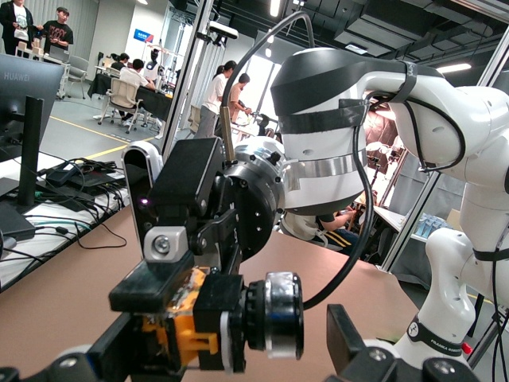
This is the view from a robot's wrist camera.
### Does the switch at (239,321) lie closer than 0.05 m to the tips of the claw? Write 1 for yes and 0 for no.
1

